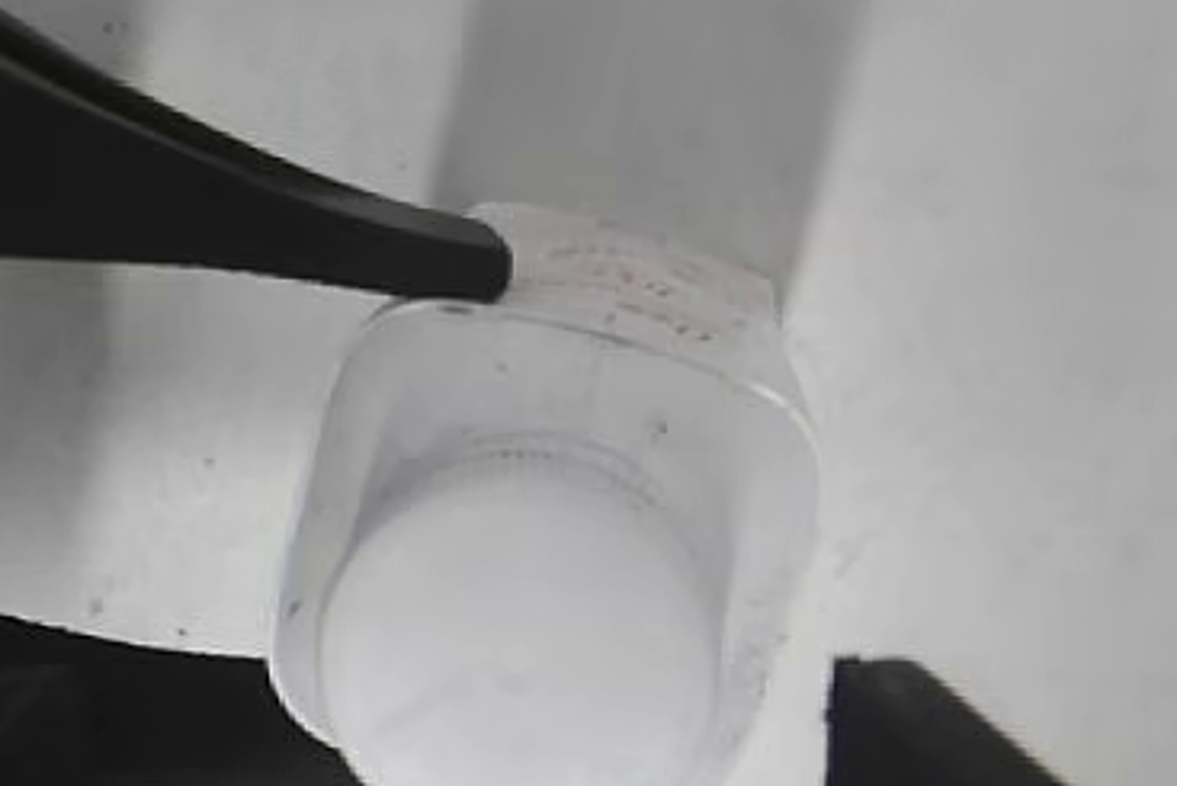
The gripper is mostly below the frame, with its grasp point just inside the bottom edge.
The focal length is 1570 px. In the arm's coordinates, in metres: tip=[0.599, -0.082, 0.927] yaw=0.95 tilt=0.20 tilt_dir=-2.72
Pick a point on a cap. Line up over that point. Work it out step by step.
Cap: pixel (508, 649)
Where the gripper would land: (492, 658)
Offset right in the picture ≈ 0.002 m
Offset up in the picture ≈ 0.001 m
Picture right, in the arm's axes = (cos(yaw), sin(yaw)) = (cos(0.95), sin(0.95)) = (0.582, 0.813)
Picture up, in the arm's axes = (-sin(yaw), cos(yaw)) = (-0.813, 0.582)
Move = offset right × picture right + offset up × picture up = 0.002 × (0.582, 0.813) + 0.001 × (-0.813, 0.582) = (0.000, 0.002) m
New position = tip + move = (0.599, -0.082) + (0.000, 0.002) = (0.599, -0.080) m
Distance to move = √(0.000² + 0.002²) = 0.002 m
Lined up to begin with (within 0.02 m)? 0.002 < 0.02, so yes
